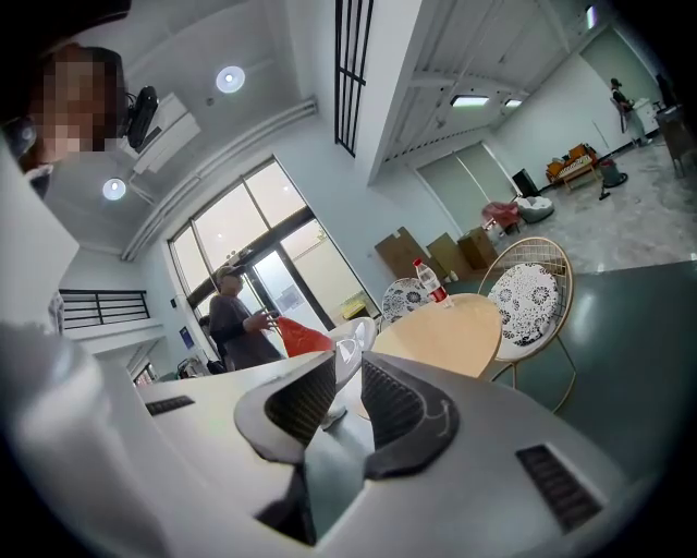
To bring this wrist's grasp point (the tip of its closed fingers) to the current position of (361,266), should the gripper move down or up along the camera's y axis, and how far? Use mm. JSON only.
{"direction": "up", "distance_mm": 174}

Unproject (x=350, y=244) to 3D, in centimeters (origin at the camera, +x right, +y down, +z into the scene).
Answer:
(2.7, -49.5, 278.2)

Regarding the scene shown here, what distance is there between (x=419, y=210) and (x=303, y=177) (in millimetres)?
2301

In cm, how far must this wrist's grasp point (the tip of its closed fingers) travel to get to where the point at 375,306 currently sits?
290.7

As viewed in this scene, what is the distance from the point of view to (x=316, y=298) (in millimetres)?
2969

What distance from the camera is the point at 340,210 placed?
2.800 meters

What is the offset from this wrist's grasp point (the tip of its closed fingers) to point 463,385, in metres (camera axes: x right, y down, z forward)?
(0.055, -0.006, -0.053)

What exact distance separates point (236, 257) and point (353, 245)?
7.521ft

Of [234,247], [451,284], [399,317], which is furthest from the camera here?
[234,247]

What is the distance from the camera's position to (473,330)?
1.156ft

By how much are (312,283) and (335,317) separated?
2.501 ft

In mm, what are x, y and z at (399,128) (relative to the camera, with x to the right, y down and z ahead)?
(767, -2208, 1955)

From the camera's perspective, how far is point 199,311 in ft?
9.136

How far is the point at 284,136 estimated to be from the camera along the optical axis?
2.804m

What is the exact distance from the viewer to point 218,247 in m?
2.863

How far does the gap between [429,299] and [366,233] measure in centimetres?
200.4

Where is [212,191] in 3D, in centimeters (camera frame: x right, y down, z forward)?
(-291.3, -177.0, 272.1)

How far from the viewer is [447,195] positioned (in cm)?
296.2

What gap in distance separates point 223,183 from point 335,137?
2.561 m

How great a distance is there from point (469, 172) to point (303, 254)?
14.002 feet

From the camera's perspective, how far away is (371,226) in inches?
110.05

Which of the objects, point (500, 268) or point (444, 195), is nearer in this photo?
point (500, 268)

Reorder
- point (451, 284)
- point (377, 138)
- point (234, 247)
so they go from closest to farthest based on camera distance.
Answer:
point (377, 138) < point (451, 284) < point (234, 247)

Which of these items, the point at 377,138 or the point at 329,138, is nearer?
the point at 377,138

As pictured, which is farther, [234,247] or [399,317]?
[234,247]

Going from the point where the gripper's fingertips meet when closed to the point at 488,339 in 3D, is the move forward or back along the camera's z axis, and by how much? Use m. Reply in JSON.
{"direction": "forward", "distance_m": 0.182}

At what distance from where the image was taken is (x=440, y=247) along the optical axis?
9.084 ft
